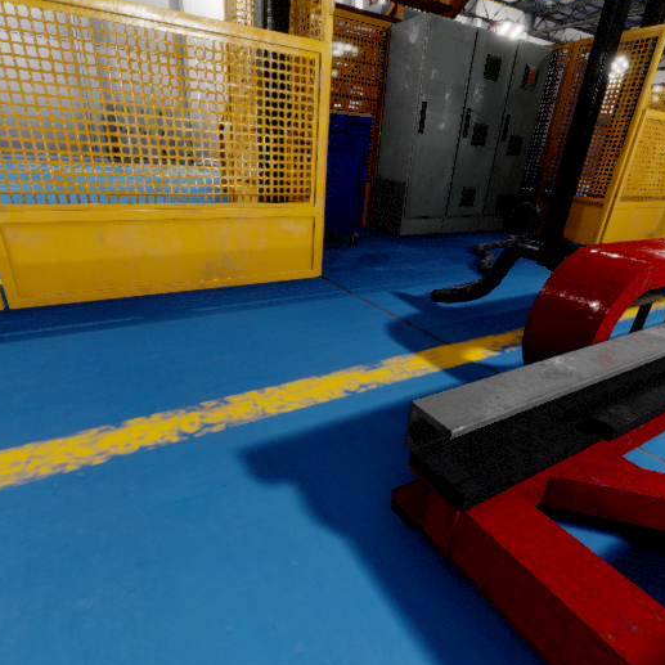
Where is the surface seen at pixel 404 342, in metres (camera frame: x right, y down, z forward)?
(0.38, 0.06, 2.19)

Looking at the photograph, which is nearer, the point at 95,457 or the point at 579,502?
the point at 579,502

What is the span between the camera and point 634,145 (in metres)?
4.80

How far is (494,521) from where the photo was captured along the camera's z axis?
839mm

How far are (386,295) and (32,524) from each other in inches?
92.5

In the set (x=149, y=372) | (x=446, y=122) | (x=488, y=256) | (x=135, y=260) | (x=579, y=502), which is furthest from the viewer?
(x=446, y=122)

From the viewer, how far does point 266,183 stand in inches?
125

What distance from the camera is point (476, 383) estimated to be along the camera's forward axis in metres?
1.04

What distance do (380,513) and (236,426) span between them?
1.96 feet

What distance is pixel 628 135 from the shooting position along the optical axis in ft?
15.8

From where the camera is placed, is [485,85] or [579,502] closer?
[579,502]

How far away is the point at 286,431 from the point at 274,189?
2.31 metres

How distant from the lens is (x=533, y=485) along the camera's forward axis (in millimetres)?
1022

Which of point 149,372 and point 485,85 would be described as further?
point 485,85

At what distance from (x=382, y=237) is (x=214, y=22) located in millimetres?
3012

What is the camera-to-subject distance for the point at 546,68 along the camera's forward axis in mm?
5362

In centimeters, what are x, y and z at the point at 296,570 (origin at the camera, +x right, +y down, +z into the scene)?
(-9, 56, 94)

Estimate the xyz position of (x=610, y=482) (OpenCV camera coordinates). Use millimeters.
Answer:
(709, 387, 1040)

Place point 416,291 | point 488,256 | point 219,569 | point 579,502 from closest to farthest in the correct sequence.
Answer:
point 219,569 → point 579,502 → point 416,291 → point 488,256

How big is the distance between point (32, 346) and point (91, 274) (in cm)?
69

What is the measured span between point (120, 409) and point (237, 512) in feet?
2.25

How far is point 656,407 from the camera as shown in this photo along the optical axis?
1137 mm

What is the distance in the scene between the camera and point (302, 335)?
2.20m
